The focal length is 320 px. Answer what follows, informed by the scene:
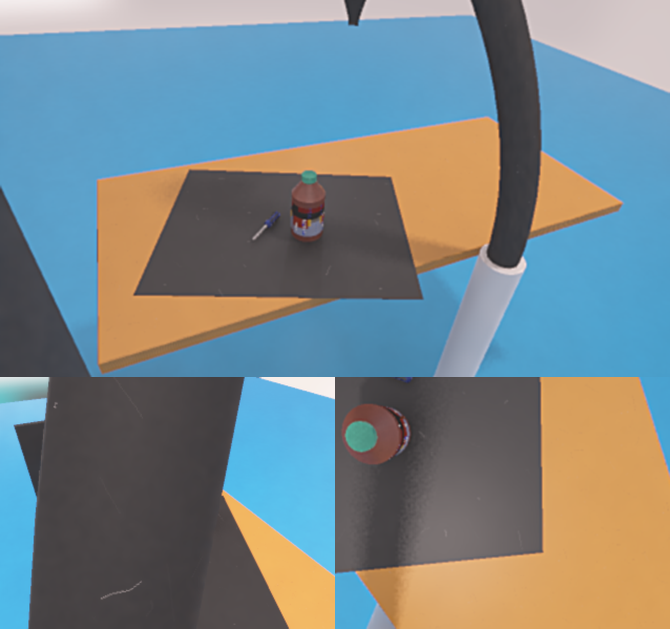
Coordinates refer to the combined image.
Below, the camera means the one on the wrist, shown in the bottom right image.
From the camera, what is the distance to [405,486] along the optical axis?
487 millimetres

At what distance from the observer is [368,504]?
48.4 cm

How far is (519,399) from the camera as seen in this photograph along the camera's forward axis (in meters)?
0.484

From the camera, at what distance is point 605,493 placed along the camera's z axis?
538mm

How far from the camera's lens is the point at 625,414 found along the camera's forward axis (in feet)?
1.682

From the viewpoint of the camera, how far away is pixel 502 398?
1.575 ft
